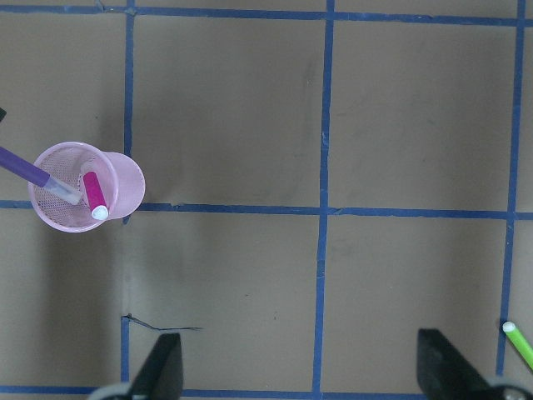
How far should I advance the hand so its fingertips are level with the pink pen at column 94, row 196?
23 cm.
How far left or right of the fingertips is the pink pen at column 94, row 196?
Left: 18 cm.
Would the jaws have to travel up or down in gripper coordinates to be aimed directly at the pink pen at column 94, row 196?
Up.
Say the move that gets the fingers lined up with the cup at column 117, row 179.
Left: 16 cm, up: 5 cm.
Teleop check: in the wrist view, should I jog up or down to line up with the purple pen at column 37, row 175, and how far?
Up: 6 cm.
